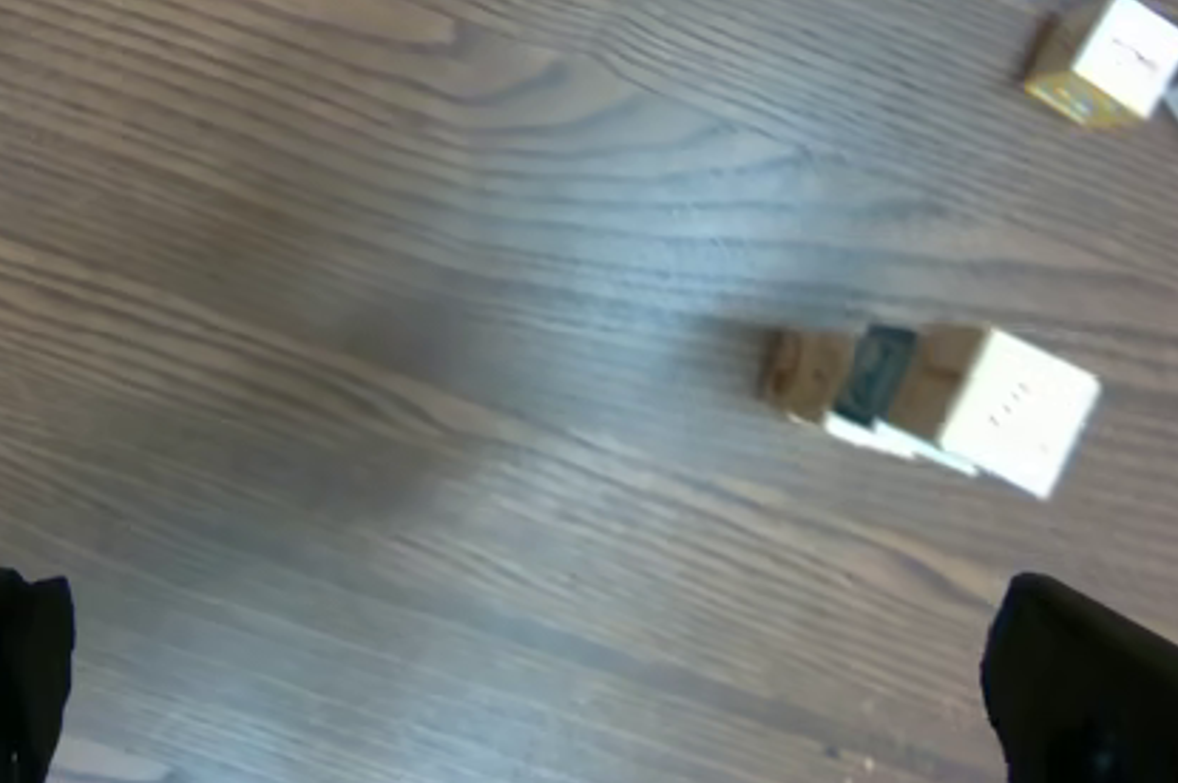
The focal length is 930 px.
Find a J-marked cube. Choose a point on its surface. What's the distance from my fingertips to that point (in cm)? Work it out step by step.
Where the fingertips would meet: at (486, 626), depth ≈ 9.5 cm
J-marked cube: at (1111, 55), depth ≈ 30.2 cm
Forward = object depth − fingertip depth = 30.2 − 9.5 = 20.7 cm
Right of the fingertips ≈ 20.4 cm
Down from the fingertips ≈ -11.5 cm
Total distance = √(forward² + right² + down²) = √(20.7² + 20.4² + (-11.5)²) = 31.3 cm
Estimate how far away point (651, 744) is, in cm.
33.8
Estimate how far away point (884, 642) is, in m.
0.34
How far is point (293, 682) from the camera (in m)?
0.33
